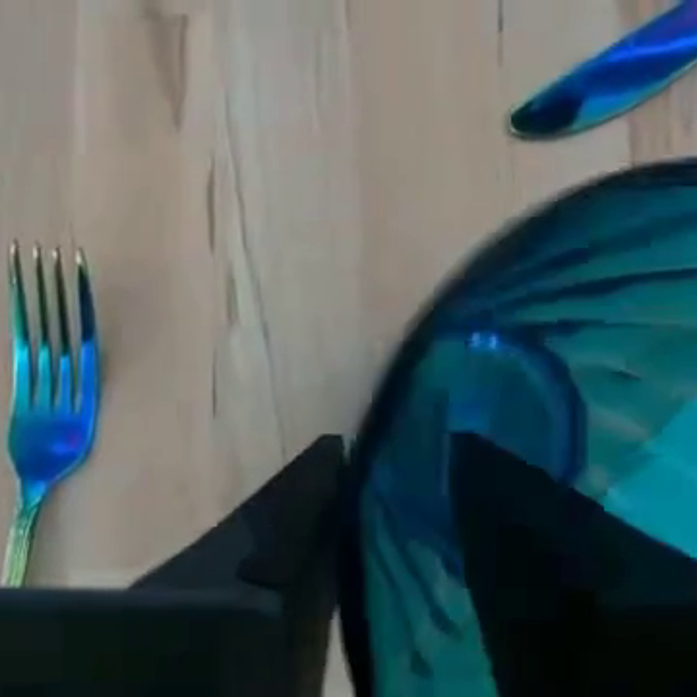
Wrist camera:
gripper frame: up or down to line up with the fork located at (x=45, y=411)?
down
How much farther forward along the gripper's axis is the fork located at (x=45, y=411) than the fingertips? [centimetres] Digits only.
6.5
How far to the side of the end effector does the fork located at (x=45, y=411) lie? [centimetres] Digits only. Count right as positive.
-9.6
